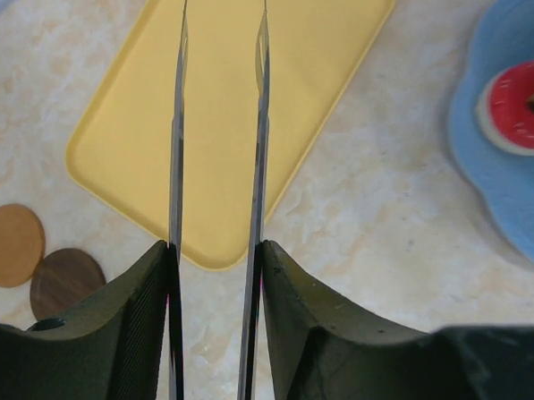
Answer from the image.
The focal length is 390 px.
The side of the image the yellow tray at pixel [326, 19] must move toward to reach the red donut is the right.
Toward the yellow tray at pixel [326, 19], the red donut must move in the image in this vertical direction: up.
